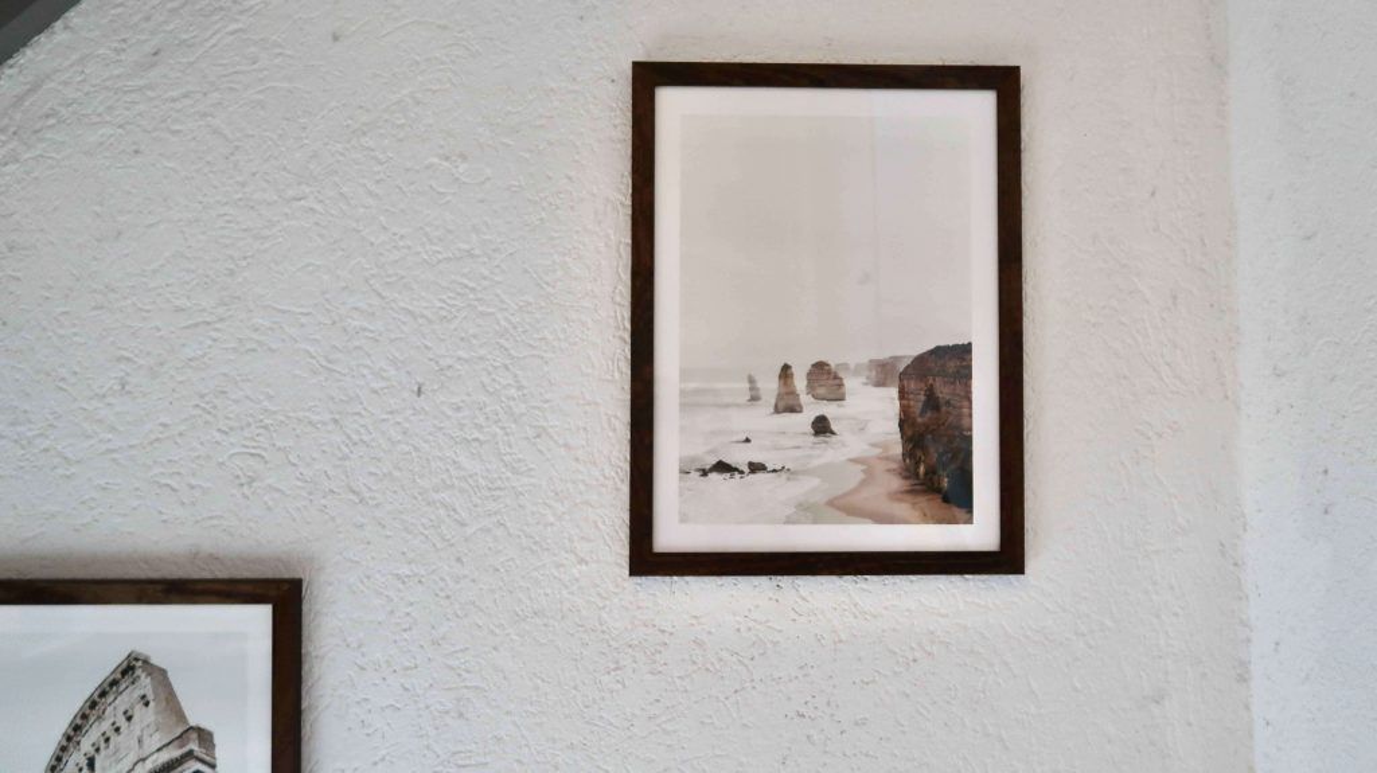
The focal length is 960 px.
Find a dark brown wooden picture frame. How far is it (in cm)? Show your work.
Location: (1006, 317)
Endpoints: (819, 66), (837, 574)
Apparent size = √((837 − 819)² + (574 − 66)²) = 508 px
Actual size ≈ 41.8 cm
Depth = focal length × actual size ÷ apparent size = 960 × 41.8 ÷ 508 = 79.0 cm
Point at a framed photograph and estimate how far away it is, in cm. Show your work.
Location: (824, 317)
Endpoints: (824, 66), (824, 570)
Apparent size = 570 − 66 = 504 px
Actual size ≈ 41.7 cm
Depth = focal length × actual size ÷ apparent size = 960 × 41.7 ÷ 504 = 79.4 cm
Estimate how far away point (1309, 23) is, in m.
0.741
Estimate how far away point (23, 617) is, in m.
0.762
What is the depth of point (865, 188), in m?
0.798
